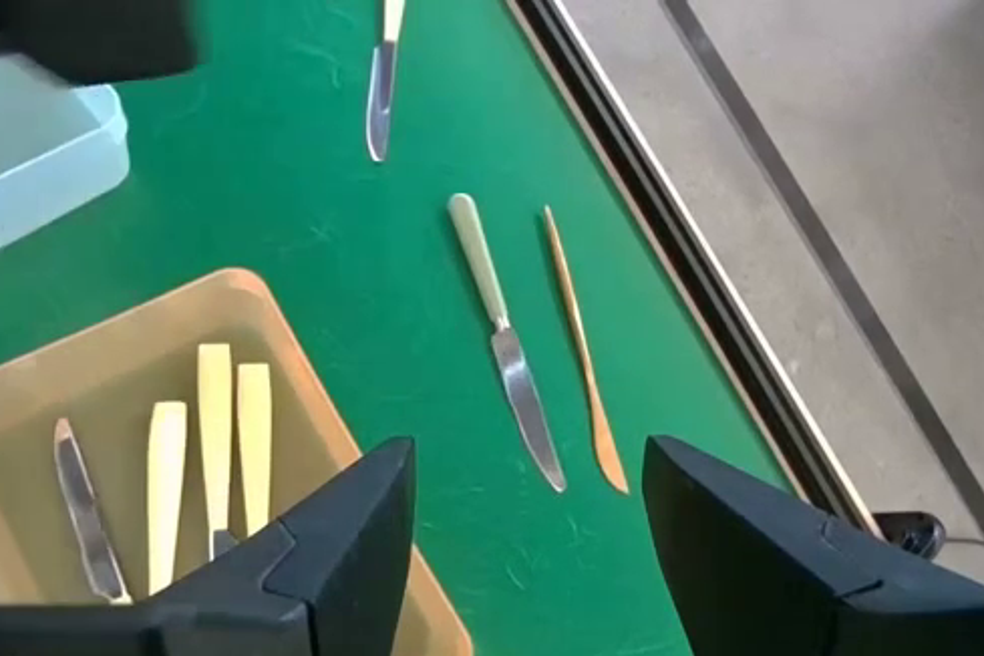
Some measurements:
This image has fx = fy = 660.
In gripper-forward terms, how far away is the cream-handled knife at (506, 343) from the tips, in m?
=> 0.335 m
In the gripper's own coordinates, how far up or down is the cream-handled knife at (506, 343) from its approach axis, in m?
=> down 0.092 m
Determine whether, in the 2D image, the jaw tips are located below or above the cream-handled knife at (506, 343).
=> below
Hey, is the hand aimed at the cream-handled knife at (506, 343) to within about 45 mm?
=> no
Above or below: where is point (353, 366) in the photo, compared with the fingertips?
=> above
